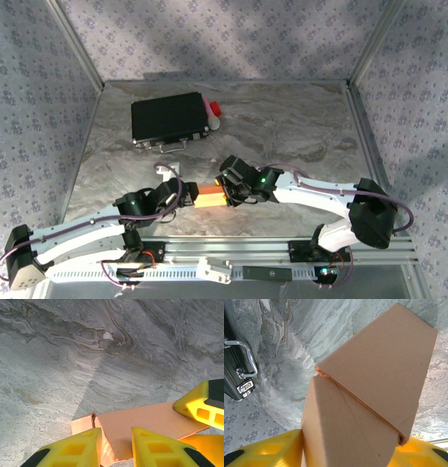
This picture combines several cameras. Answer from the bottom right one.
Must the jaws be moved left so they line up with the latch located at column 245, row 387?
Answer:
yep
